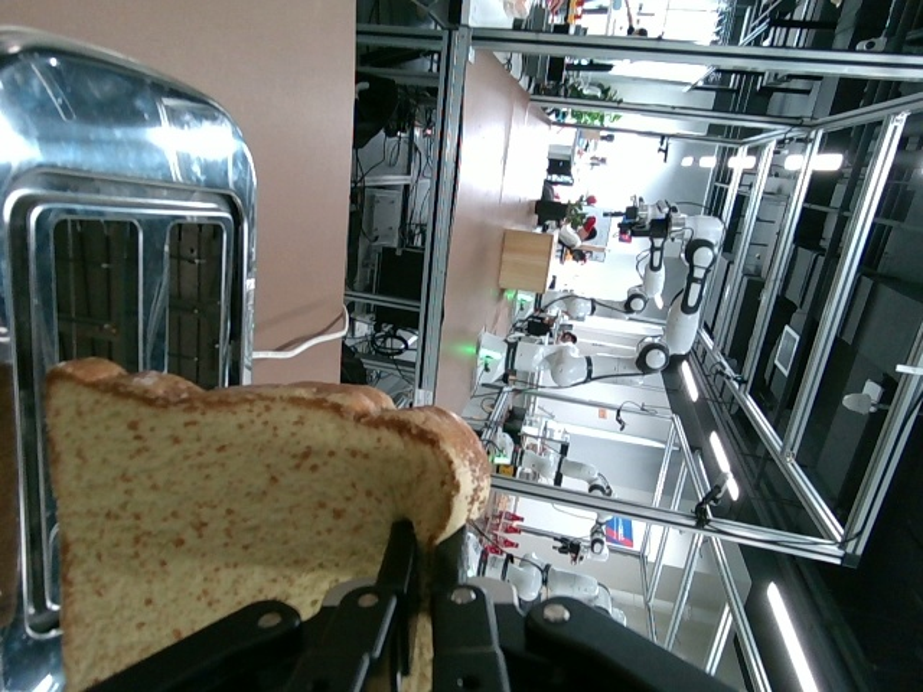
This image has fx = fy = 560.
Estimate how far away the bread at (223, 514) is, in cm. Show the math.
Actual size: about 12.7 cm
Opposite edges: (61, 526), (486, 496)
Size in the image = sqrt((486 - 61)^2 + (526 - 496)^2) = 426 px
Depth = focal length * actual size / size in the image = 560 * 12.7 / 426 = 16.7 cm
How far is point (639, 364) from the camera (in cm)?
196.8
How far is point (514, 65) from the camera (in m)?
1.79
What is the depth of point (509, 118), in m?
1.82
